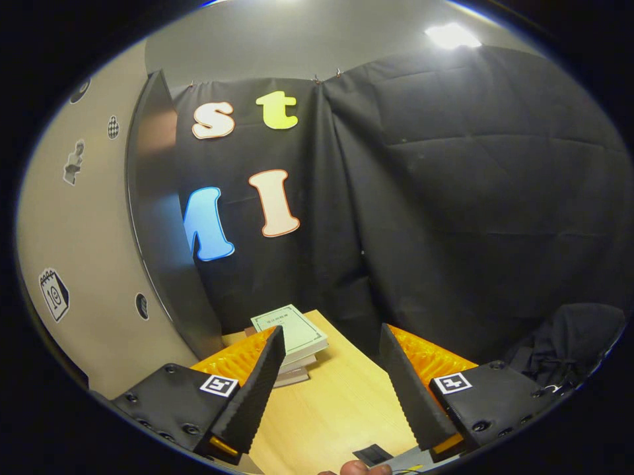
what is distance of the spot at column 302, row 224 to the camera
A rough figure will do.
Approx. 34 in.
Estimate the camera's range to the spot at column 422, row 117. A rough figure will do.
Approx. 23 in.
Compute the depth of the spot at column 172, row 141 in camera coordinates. A rough figure will do.
Approx. 18 in.
How far from the camera would you say the spot at column 488, row 141 is? A rough figure will do.
Approx. 18 in.
Distance from camera to the spot at column 279, row 260: does it exceed 50 in? Write 1 for yes and 0 for no.
0
